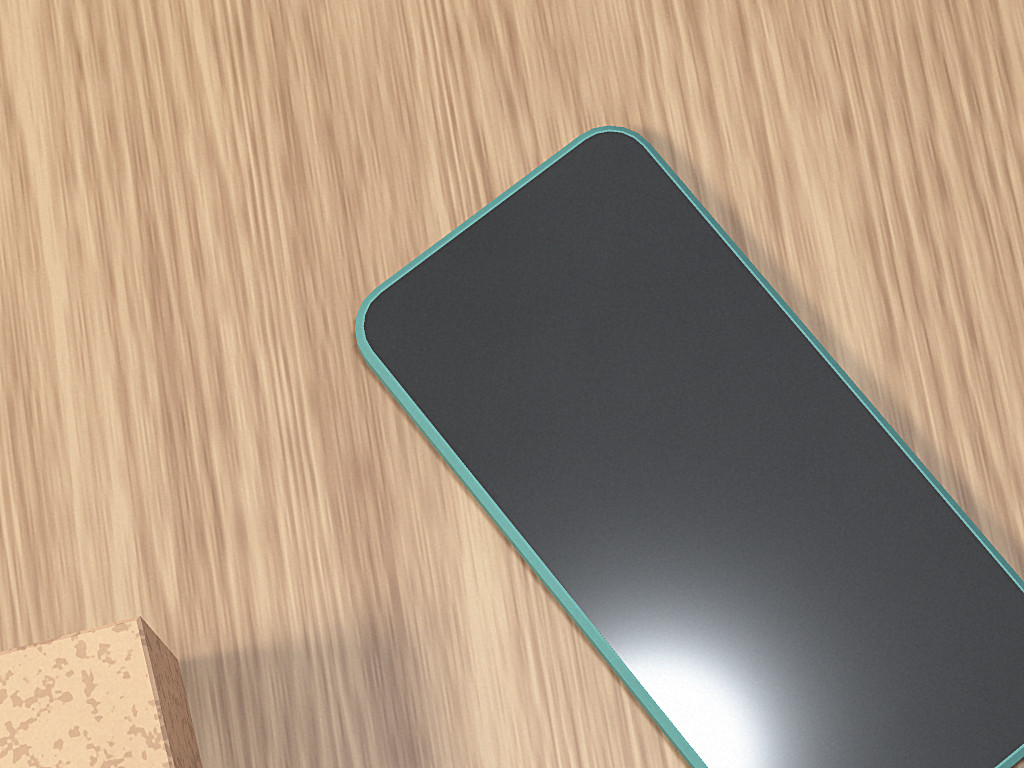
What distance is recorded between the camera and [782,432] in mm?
540

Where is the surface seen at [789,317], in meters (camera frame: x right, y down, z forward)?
(0.059, -0.014, 0.547)

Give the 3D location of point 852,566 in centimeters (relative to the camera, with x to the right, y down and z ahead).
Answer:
(7.1, 3.8, 53.3)

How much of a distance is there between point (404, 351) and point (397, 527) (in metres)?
0.037

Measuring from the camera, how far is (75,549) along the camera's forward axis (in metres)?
0.543

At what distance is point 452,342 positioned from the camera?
54.6 cm

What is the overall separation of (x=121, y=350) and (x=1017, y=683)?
202 mm

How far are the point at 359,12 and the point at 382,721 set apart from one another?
0.519 feet

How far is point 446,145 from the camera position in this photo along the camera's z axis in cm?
56.6

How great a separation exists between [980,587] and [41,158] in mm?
223

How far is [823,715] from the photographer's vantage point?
52.5 centimetres

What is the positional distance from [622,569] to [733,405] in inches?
1.67

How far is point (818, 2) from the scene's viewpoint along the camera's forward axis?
1.882 ft

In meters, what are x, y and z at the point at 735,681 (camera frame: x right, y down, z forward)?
(0.046, 0.061, 0.527)

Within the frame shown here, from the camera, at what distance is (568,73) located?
57.0cm

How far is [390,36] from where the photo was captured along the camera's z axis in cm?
57.2

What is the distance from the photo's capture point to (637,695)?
1.731 ft
